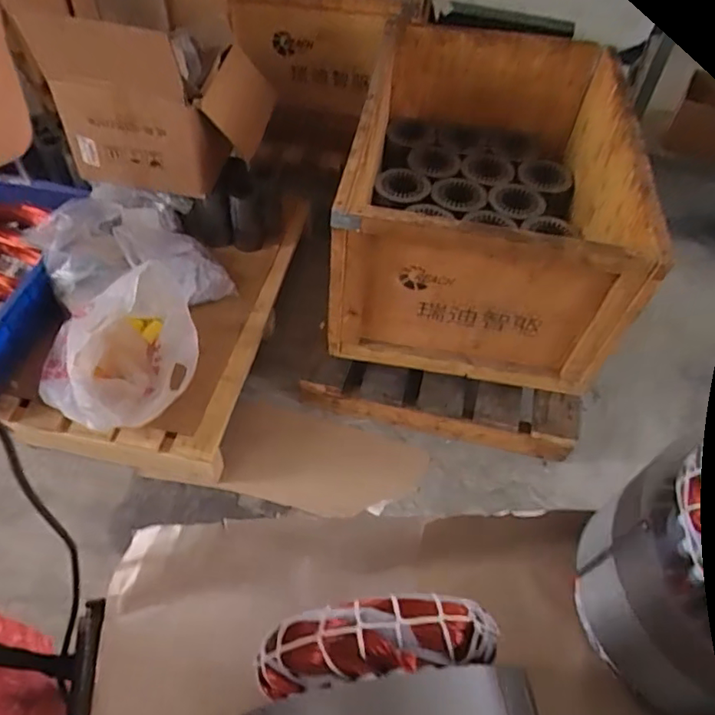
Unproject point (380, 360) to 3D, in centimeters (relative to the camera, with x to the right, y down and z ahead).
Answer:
(5.6, 0.6, 135.7)

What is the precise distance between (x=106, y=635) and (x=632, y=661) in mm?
347

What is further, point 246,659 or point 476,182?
point 476,182

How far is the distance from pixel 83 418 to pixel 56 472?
268mm

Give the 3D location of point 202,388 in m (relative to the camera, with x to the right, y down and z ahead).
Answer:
(-0.376, 0.076, 1.380)

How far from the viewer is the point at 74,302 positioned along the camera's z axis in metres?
1.426

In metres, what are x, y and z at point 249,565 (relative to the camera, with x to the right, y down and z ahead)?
(-0.078, 0.150, 0.408)

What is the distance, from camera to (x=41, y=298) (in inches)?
56.22

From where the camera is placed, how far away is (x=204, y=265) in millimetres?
1585

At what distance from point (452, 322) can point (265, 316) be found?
1.748 ft

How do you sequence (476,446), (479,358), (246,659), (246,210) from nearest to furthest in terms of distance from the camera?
(246,659), (479,358), (476,446), (246,210)

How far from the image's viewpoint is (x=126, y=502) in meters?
1.316

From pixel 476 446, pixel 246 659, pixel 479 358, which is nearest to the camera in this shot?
pixel 246 659

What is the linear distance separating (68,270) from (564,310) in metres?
1.173

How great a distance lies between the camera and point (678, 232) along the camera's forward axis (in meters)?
2.377

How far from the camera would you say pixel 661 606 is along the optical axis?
32.1 centimetres

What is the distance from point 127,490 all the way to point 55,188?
88.9 cm

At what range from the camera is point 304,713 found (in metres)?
0.250

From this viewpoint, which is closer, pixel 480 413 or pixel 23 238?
pixel 480 413

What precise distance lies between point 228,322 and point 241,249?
273 mm

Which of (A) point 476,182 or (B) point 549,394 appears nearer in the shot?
(B) point 549,394

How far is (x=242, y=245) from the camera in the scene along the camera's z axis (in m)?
1.694

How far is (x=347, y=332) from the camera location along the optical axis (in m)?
1.314
